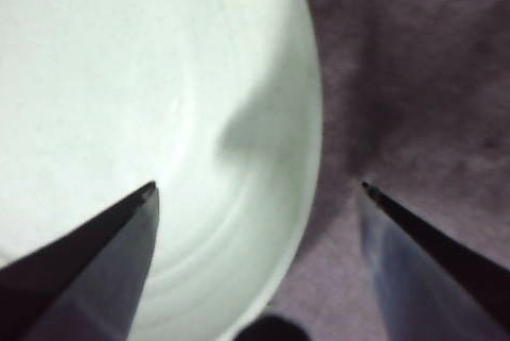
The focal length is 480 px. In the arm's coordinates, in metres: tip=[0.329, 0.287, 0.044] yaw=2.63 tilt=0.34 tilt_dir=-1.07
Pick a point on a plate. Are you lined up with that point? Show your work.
Plate: at (116, 33)
Going straight down, the gripper lands at: (287, 189)
Error right in the image ≈ -0.058 m
Error up in the image ≈ 0.044 m
Image right, in the arm's axes = (cos(yaw), sin(yaw)) = (cos(2.63), sin(2.63)) = (-0.872, 0.490)
Image up, in the arm's axes = (-sin(yaw), cos(yaw)) = (-0.490, -0.872)
Move = error right · image right + error up · image up = -0.058 · (-0.872, 0.490) + 0.044 · (-0.490, -0.872) = (0.029, -0.067) m
New position = tip + move = (0.329, 0.287) + (0.029, -0.067) = (0.358, 0.220) m
Length of the move = √(0.029² + (-0.067)²) = 0.073 m
Lined up (within 0.02 m)? 0.073 ≥ 0.02, so no
